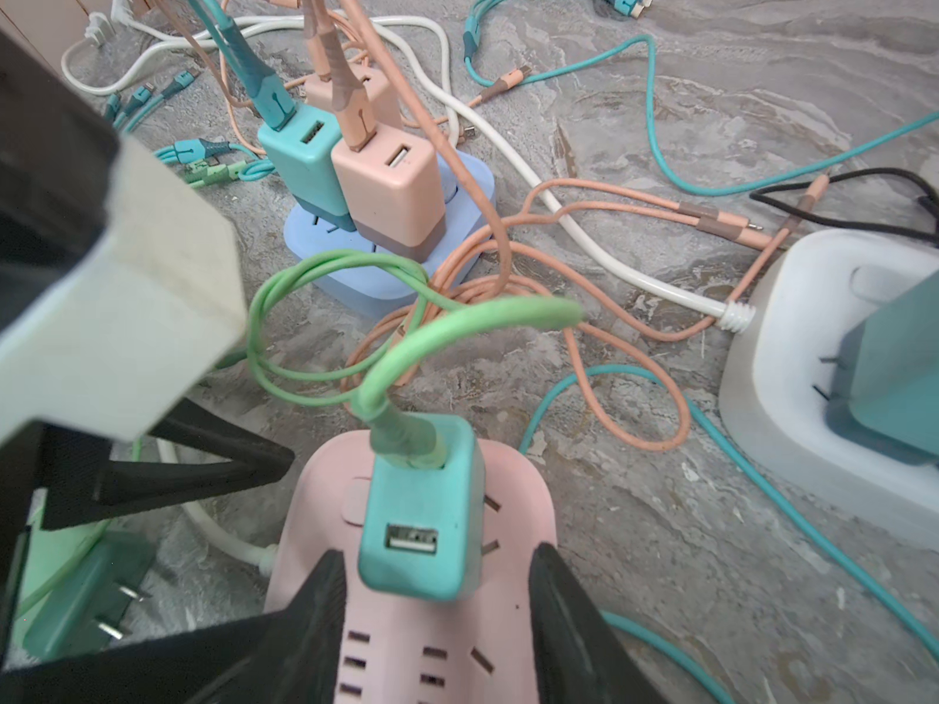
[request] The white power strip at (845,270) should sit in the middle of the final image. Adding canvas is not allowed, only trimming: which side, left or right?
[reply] Left.
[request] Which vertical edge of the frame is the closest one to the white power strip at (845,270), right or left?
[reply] Right.
